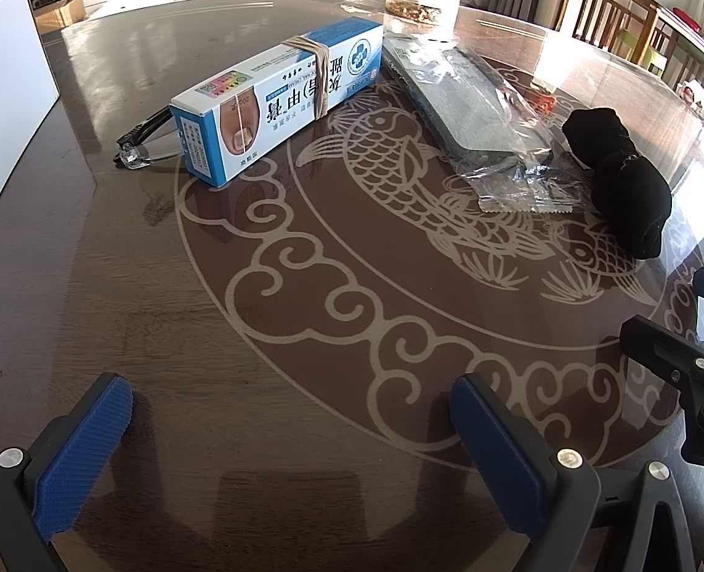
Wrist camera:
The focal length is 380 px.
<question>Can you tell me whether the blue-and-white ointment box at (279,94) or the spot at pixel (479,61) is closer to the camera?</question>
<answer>the blue-and-white ointment box at (279,94)</answer>
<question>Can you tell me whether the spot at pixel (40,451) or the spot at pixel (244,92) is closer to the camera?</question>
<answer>the spot at pixel (40,451)</answer>
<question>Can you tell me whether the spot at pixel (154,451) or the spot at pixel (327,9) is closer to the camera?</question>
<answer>the spot at pixel (154,451)</answer>
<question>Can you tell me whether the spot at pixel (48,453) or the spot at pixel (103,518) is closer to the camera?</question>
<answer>the spot at pixel (48,453)</answer>
